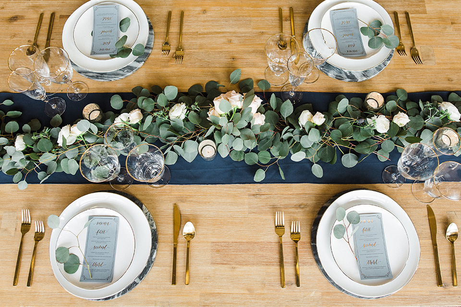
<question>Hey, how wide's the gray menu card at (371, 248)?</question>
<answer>77 mm</answer>
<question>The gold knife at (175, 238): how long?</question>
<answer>214 mm</answer>
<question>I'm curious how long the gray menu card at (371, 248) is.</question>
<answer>168 mm</answer>
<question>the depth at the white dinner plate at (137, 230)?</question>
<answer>819 mm</answer>
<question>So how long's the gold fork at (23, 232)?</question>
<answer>209 mm</answer>
